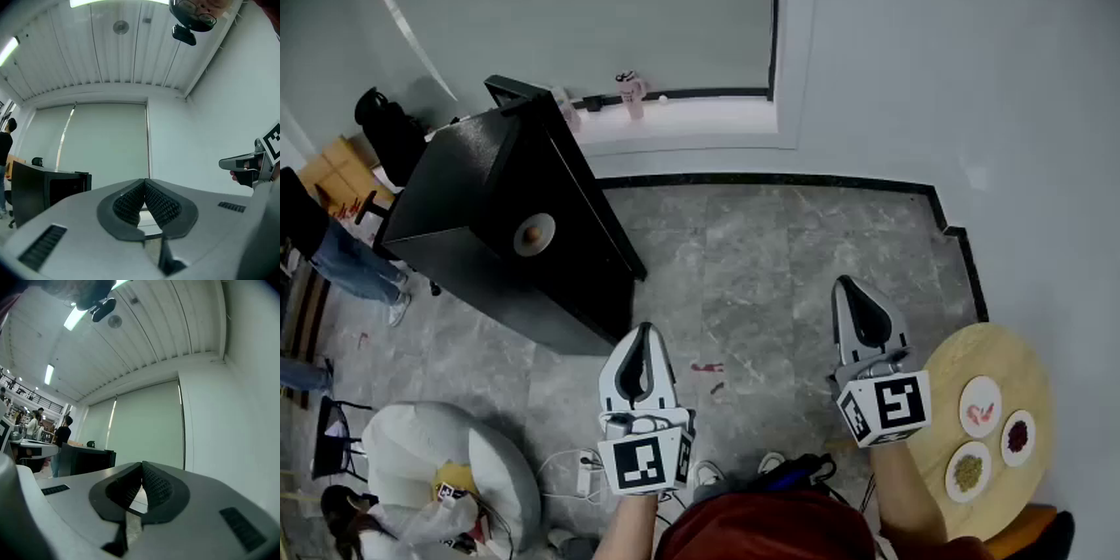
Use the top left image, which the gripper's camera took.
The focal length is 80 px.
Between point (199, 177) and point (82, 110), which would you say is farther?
point (82, 110)

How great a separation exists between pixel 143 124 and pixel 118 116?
58.3 centimetres

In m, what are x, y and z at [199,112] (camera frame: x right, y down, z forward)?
(1.375, -0.644, 1.595)

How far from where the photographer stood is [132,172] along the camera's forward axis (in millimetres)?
1389

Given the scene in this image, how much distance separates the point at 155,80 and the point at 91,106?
171.3 centimetres

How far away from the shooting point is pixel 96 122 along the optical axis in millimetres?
1660

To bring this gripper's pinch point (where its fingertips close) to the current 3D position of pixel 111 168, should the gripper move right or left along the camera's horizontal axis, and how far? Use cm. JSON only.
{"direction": "left", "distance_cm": 51.1}

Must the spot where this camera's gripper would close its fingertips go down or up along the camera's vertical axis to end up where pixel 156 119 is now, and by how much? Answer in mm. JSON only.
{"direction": "up", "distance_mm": 454}

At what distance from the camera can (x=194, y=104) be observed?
1.726 metres

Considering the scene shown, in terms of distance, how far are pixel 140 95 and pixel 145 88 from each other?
0.248 m

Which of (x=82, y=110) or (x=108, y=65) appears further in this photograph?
(x=82, y=110)

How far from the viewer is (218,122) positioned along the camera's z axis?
1.158m

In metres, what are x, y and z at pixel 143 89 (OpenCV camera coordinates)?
(0.063, -1.223, 1.797)

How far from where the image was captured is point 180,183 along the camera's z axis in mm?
1234

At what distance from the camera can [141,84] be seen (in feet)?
5.978

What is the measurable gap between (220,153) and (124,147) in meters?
1.779

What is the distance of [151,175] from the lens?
1.276m

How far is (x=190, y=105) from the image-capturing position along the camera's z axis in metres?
1.822

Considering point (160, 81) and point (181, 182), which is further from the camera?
point (160, 81)

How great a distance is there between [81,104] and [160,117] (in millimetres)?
2014

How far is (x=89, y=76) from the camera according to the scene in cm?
150.9

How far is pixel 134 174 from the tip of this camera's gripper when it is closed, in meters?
1.390

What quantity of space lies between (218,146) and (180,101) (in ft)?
4.734

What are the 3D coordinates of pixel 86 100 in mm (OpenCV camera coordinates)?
(-1369, -1003, 1786)

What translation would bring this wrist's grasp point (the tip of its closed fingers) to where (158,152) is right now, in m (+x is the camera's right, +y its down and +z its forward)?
(0.299, 0.161, 1.268)
